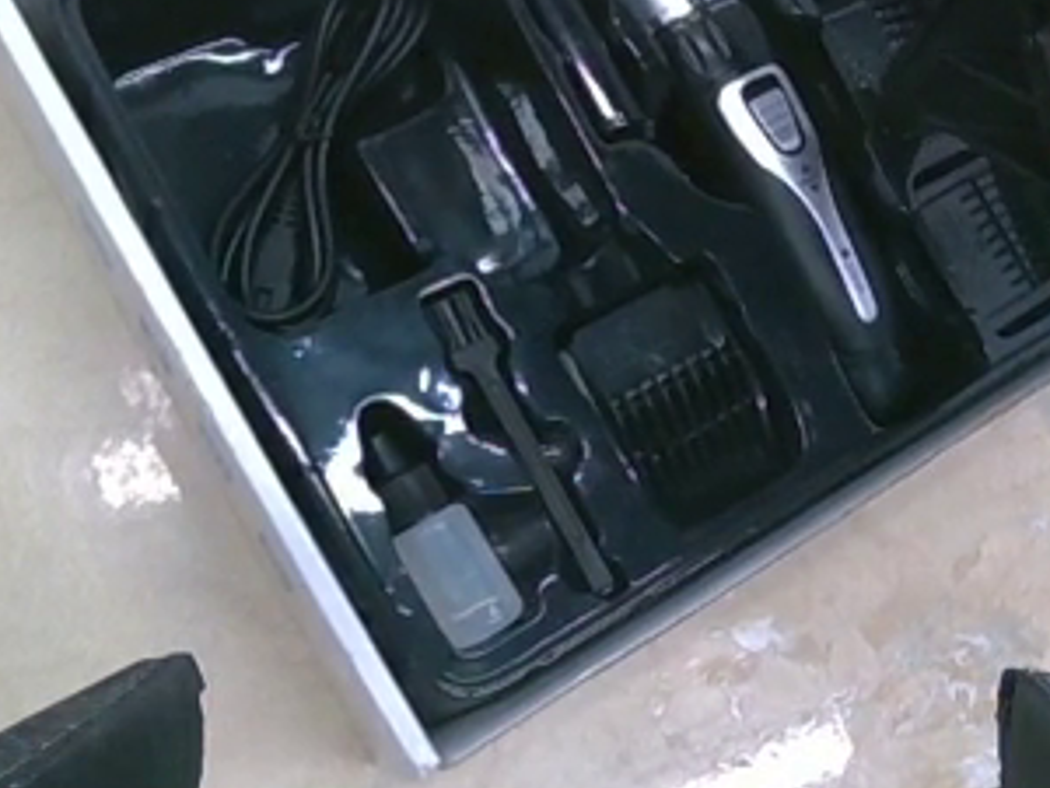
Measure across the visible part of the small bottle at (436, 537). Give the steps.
Real size ≈ 5.9 cm
Endpoints: (370, 421), (495, 640)
Apparent size = √((495 - 370)² + (640 - 421)²) = 252 px
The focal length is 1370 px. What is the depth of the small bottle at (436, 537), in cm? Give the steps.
Depth = focal length × real size / apparent size = 1370 × 5.9 / 252 = 32.1 cm
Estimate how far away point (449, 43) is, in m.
0.366
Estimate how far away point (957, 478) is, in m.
0.437
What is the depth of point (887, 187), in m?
0.385
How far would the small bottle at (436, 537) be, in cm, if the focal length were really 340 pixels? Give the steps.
Depth = focal length × real size / apparent size = 340 × 5.9 / 252 = 8.0 cm
